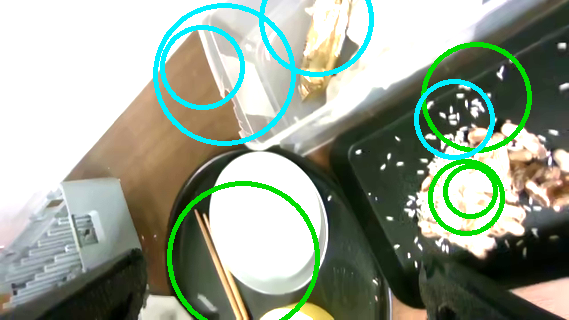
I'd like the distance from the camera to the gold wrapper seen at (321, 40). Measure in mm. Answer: ~320 millimetres
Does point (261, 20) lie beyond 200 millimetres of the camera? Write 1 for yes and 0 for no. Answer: 1
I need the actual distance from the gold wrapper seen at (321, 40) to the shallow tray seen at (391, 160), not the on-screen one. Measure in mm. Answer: ~154 millimetres
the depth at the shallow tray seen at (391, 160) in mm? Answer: ~317 millimetres
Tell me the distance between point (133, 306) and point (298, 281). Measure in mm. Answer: ~310 millimetres
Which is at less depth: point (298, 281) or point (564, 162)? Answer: point (564, 162)
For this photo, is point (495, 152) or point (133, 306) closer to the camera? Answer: point (133, 306)
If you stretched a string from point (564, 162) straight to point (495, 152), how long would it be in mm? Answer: ~47 millimetres
